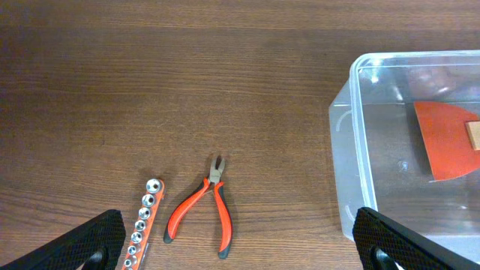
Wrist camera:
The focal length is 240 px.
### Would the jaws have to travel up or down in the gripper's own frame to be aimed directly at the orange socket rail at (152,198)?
down

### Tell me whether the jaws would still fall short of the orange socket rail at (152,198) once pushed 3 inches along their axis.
yes

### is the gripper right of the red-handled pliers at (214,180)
yes

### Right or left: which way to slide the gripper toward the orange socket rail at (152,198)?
left

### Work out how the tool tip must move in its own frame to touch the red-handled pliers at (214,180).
left by 1.2 inches / down by 3.9 inches / forward by 6.3 inches

